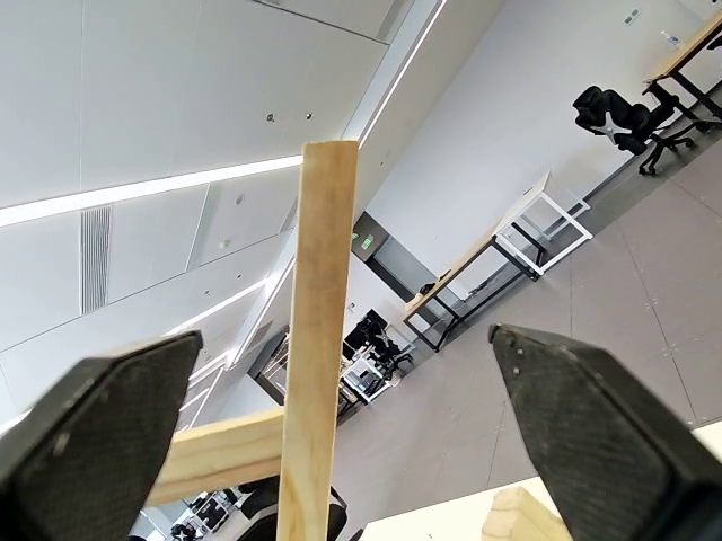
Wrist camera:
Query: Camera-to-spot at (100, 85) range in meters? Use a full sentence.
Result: In this image, the depth of the spot at (100, 85) is roughly 1.4m.
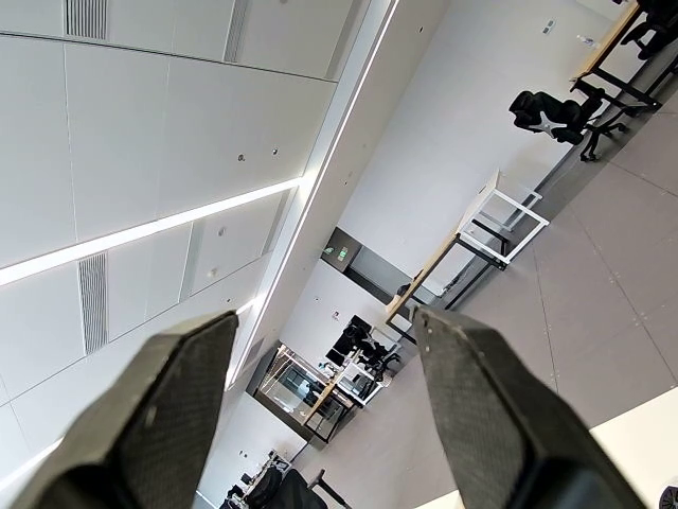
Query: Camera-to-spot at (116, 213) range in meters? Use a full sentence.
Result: In this image, the depth of the spot at (116, 213) is roughly 1.8m.
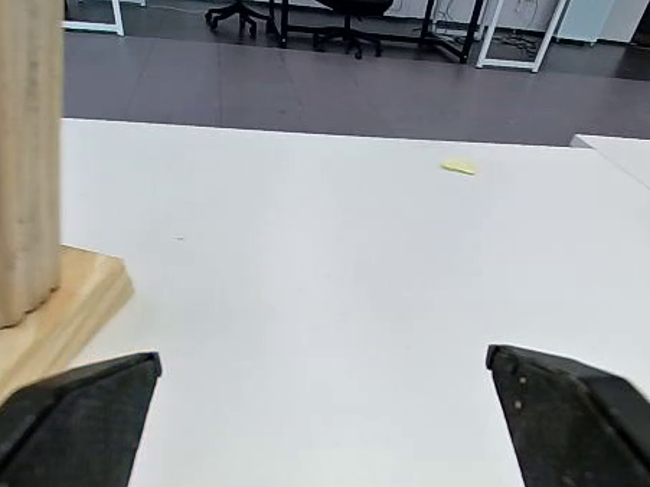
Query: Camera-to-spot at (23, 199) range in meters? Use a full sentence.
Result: In this image, the depth of the spot at (23, 199) is roughly 0.2m.
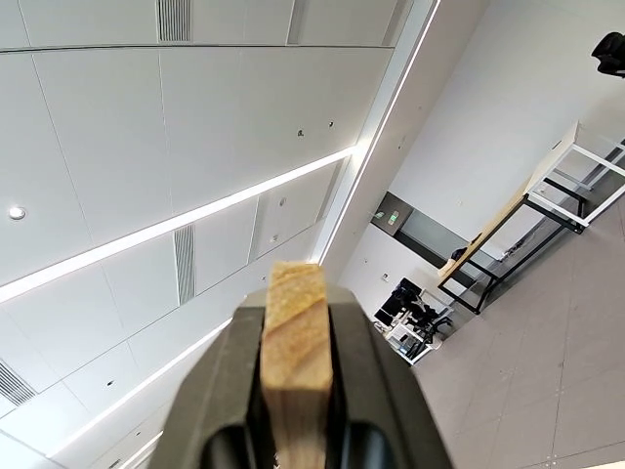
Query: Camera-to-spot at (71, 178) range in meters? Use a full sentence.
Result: In this image, the depth of the spot at (71, 178) is roughly 1.4m.
